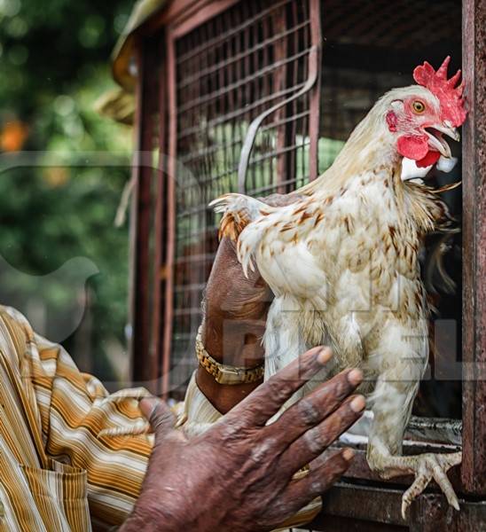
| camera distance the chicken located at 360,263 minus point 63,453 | -0.3m. |
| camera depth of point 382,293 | 1.2m. |
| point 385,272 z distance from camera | 1.2m. |
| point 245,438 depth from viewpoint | 1.2m. |
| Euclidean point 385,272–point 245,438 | 0.2m. |
